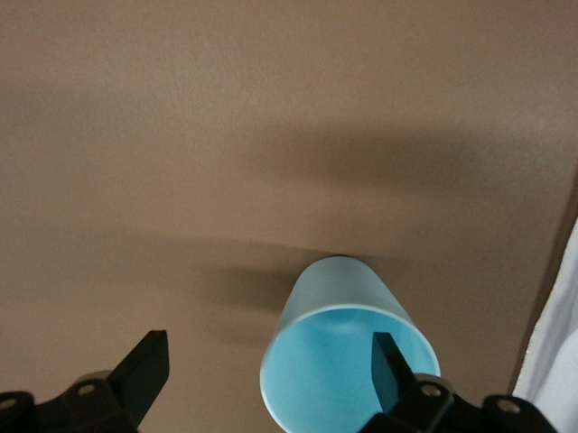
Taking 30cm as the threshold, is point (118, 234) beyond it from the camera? no
